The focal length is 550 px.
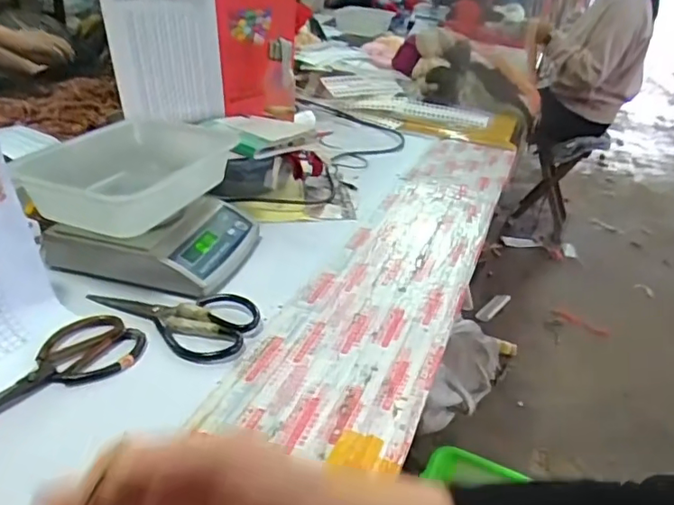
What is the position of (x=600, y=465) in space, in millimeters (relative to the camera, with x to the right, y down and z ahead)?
(662, 536, 1353)

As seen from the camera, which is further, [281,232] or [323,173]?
[323,173]

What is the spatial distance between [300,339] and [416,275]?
227 mm

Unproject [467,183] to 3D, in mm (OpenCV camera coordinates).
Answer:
(275, -145, 1142)

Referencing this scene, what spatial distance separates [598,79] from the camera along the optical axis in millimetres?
2066

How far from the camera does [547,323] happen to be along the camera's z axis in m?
1.909

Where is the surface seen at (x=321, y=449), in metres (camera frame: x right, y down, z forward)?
(-0.014, 0.187, 0.523)

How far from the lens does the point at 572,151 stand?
7.354 ft

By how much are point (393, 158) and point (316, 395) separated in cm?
77.7

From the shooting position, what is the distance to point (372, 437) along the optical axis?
0.533 meters

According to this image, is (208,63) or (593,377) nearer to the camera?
(208,63)

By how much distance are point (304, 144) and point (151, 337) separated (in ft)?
1.582

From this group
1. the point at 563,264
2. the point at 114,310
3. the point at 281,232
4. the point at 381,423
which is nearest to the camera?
the point at 381,423

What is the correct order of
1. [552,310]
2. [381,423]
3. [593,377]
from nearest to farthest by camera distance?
[381,423] → [593,377] → [552,310]

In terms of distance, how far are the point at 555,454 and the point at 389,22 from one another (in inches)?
75.41

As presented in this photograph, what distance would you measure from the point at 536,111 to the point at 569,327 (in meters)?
0.764

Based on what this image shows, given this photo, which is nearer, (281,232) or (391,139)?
(281,232)

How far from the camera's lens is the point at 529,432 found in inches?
55.03

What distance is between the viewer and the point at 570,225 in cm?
255.9

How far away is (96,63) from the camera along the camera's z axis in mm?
1370

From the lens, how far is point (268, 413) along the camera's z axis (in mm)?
557

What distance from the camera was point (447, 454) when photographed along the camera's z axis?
44.66 inches

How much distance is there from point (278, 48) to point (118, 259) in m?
0.565
